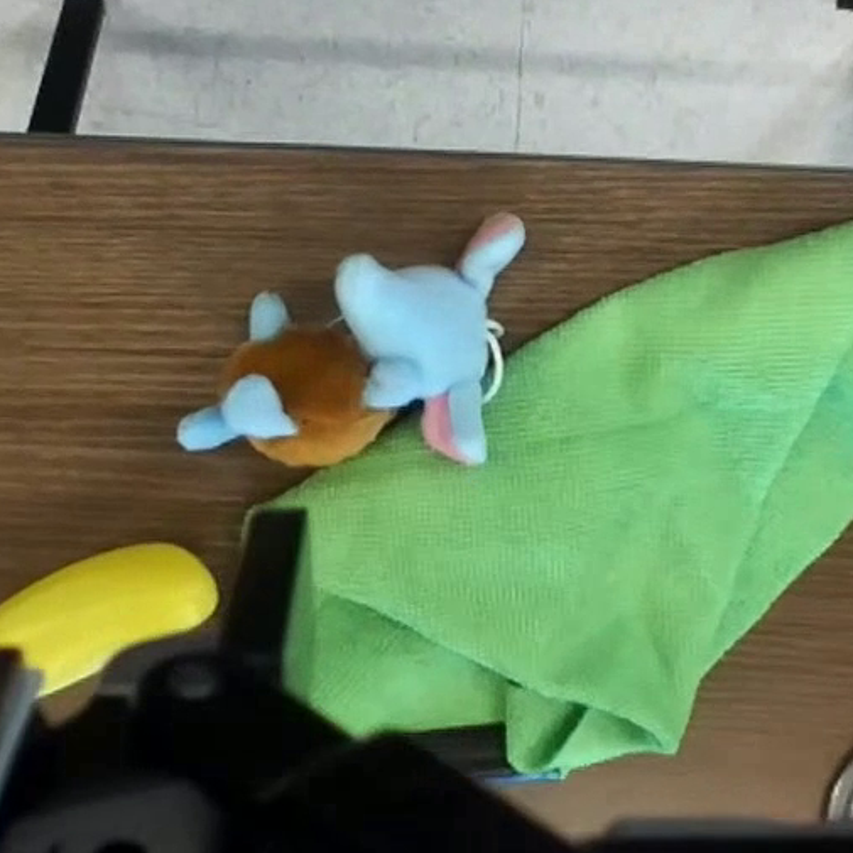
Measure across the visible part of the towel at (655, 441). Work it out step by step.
True size ≈ 11.4 cm
Edge pixels: (576, 314), (764, 615)
Size in the image = √((764 - 576)² + (615 - 314)²) = 355 px
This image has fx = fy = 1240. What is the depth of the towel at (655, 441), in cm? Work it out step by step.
Depth = focal length × true size / size in the image = 1240 × 11.4 / 355 = 39.8 cm
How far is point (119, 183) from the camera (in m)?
0.36
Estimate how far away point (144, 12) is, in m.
1.00
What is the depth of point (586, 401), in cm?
37.2
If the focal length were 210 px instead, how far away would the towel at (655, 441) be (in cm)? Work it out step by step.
Depth = focal length × true size / size in the image = 210 × 11.4 / 355 = 6.7 cm
